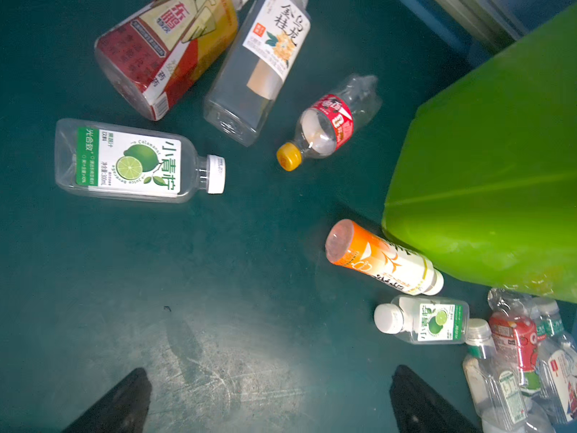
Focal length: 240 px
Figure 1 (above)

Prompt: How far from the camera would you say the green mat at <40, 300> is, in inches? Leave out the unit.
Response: 9.0

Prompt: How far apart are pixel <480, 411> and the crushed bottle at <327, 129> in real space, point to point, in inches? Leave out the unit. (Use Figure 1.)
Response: 20.1

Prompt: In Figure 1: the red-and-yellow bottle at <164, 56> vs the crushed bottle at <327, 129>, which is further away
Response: crushed bottle

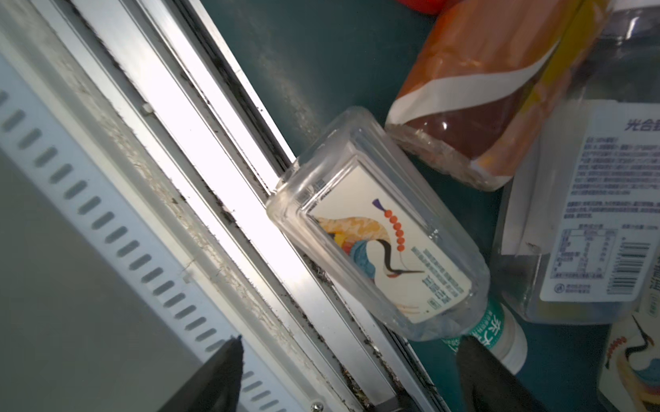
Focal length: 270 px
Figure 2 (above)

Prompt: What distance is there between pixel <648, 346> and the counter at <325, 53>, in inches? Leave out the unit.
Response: 9.7

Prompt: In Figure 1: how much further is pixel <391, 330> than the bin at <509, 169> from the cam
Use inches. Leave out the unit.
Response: 3.7

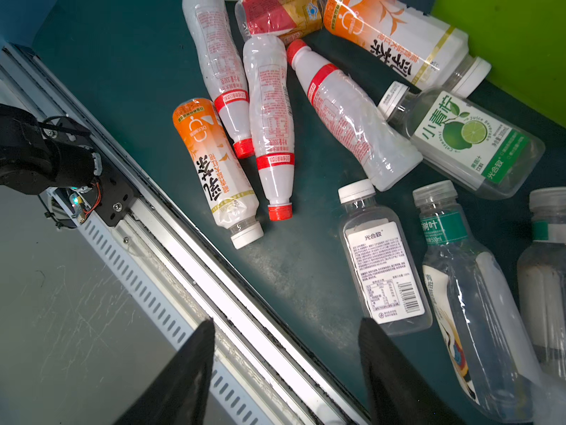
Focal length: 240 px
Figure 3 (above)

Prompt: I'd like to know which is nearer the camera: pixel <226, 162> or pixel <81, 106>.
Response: pixel <226, 162>

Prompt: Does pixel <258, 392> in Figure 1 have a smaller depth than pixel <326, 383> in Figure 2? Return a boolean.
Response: false

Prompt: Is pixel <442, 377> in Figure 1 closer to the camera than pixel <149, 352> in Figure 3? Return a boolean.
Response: false

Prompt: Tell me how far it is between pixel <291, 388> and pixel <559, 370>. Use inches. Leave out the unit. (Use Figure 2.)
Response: 8.2

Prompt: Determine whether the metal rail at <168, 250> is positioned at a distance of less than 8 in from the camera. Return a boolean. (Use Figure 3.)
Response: false

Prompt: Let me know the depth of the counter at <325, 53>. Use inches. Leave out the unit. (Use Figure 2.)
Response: 5.7

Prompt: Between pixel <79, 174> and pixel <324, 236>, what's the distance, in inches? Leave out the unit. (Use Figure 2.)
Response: 6.4

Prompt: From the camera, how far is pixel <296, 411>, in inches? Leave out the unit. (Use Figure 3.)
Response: 12.7

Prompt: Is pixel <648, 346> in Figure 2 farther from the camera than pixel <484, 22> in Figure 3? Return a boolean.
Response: false

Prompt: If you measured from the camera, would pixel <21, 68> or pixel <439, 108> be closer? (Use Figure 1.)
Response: pixel <21, 68>

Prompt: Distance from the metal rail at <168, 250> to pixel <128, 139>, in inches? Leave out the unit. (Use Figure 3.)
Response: 7.3

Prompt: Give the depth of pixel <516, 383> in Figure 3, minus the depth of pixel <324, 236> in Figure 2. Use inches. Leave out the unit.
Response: 4.2

